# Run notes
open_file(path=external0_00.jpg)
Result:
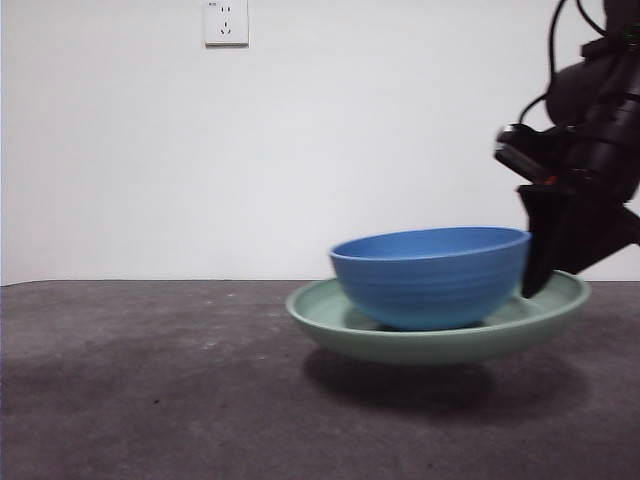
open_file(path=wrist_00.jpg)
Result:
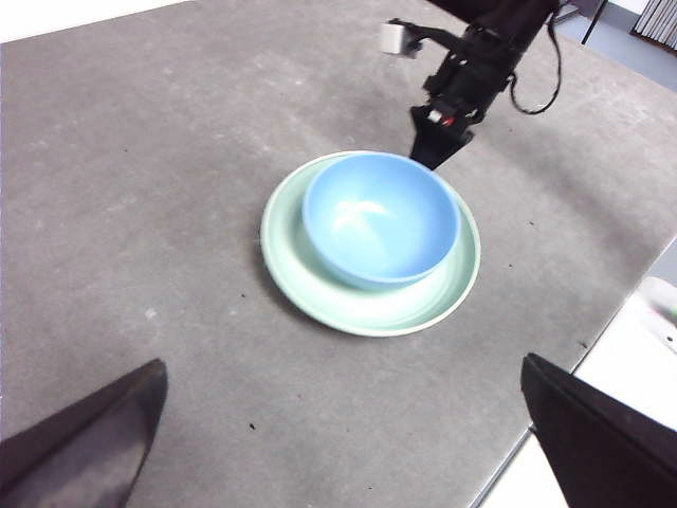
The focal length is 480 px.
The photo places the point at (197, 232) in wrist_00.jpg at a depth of forty-nine centimetres.
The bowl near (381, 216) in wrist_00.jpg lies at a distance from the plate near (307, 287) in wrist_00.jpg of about thirteen centimetres.
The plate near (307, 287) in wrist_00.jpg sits forty-four centimetres from the camera.
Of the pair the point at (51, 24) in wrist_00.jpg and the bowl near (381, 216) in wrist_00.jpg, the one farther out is the point at (51, 24) in wrist_00.jpg.
